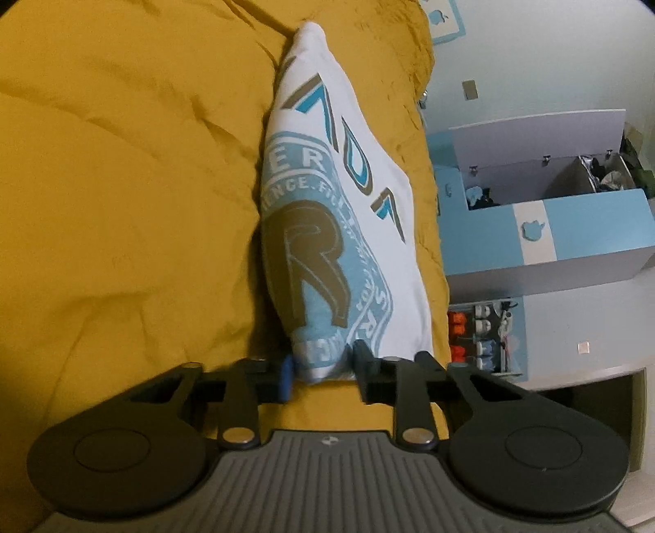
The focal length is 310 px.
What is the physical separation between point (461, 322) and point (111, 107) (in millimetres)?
1929

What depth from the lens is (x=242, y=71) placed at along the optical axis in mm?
197

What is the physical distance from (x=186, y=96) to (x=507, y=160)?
6.794ft

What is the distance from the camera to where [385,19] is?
3.273ft

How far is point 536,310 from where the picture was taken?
1.663m

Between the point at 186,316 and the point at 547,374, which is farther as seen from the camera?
the point at 547,374

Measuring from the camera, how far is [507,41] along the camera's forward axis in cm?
126.1

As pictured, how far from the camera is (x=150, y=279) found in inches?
4.64

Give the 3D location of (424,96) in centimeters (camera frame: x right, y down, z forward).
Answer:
(53.4, -99.3, 148.1)

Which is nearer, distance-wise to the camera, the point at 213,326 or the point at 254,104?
the point at 213,326

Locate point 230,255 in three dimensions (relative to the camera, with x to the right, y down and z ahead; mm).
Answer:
(-56, -9, 165)

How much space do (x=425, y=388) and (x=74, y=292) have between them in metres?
0.125

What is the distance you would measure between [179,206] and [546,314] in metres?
2.133

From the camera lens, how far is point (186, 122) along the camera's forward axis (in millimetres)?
148

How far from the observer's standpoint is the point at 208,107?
0.537 feet

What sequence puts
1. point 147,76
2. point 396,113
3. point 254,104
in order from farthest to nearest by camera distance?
point 396,113 → point 254,104 → point 147,76

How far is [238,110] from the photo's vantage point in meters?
0.191

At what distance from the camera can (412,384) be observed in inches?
3.35

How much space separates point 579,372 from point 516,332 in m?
0.557

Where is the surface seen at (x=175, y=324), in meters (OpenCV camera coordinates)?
(-0.071, 0.024, 0.126)

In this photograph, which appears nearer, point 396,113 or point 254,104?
point 254,104

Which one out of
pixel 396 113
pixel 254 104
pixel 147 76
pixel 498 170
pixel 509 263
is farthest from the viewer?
pixel 498 170

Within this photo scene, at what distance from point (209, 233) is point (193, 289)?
0.034 m
